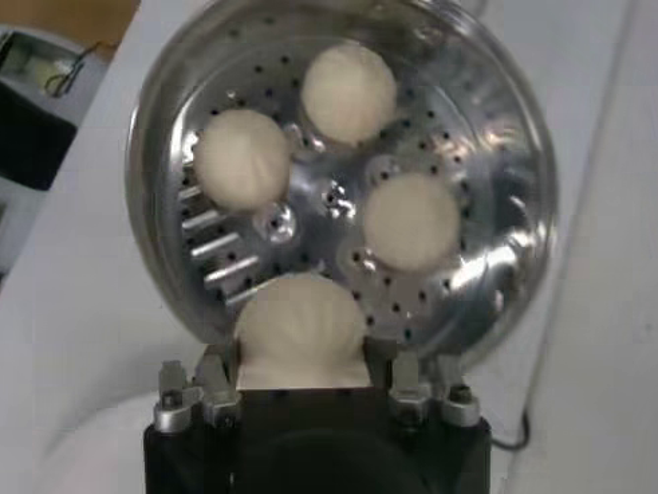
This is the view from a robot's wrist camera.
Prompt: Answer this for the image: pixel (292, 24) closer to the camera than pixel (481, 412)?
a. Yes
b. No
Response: a.

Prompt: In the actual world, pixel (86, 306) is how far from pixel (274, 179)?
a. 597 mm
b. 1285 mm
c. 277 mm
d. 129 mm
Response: c.

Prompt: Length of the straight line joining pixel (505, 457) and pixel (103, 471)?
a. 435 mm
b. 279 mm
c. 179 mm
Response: a.

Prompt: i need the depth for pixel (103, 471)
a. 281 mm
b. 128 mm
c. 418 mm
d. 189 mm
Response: c.

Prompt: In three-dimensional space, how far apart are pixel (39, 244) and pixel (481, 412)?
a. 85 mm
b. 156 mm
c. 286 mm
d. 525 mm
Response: d.

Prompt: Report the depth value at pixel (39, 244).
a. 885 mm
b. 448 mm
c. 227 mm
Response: b.

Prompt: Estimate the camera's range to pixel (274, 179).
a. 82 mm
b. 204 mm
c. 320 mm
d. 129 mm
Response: c.

